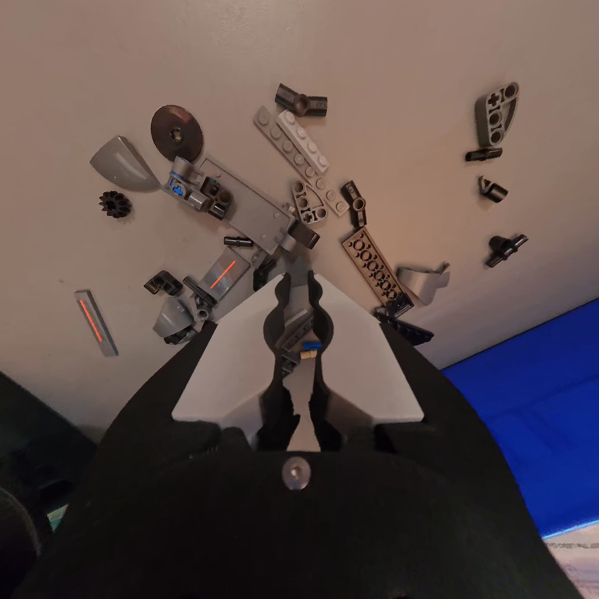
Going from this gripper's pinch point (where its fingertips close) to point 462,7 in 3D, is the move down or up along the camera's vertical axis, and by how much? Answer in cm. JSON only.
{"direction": "up", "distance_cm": 11.2}

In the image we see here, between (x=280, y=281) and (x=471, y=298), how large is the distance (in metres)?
0.14

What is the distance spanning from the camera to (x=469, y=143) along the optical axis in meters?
0.13

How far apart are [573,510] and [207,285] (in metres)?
0.20

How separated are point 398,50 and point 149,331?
8.17 inches

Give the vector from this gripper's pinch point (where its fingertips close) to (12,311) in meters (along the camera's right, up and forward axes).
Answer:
(-0.182, -0.022, 0.007)

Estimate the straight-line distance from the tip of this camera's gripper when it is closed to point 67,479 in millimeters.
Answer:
247

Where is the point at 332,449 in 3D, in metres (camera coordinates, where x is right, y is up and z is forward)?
(0.029, -0.131, 0.219)

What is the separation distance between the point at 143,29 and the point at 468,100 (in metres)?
0.15

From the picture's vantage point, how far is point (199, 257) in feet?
0.50

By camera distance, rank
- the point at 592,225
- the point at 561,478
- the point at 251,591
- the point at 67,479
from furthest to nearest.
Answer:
1. the point at 67,479
2. the point at 592,225
3. the point at 561,478
4. the point at 251,591

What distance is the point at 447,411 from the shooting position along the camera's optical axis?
6.5cm

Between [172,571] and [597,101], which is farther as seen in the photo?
[597,101]

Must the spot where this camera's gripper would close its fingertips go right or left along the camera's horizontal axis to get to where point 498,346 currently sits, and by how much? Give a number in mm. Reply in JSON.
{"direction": "right", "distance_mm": 145}

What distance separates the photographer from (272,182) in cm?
13.5

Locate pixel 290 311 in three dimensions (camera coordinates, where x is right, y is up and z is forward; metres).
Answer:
(-0.006, -0.008, 0.168)

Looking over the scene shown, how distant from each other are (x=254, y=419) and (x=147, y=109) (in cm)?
14.6

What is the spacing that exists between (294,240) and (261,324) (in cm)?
6.0

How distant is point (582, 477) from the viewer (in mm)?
106

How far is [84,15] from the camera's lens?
10.5cm

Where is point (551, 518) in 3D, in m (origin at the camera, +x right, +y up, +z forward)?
(0.101, -0.088, 0.101)

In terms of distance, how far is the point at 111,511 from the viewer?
47mm

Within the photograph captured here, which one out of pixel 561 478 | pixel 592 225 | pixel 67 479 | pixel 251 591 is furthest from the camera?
pixel 67 479

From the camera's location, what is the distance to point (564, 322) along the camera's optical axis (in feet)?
0.56

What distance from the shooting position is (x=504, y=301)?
0.566 feet

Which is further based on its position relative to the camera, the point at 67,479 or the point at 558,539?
the point at 67,479
